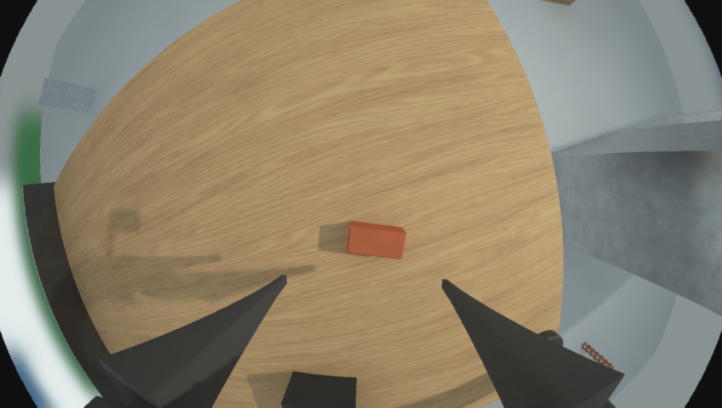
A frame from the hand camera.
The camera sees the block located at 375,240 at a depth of 20 cm.
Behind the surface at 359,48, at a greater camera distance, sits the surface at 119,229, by 3 cm.
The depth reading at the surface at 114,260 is 25 cm.
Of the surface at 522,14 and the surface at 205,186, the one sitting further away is the surface at 522,14.
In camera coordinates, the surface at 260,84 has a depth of 21 cm.
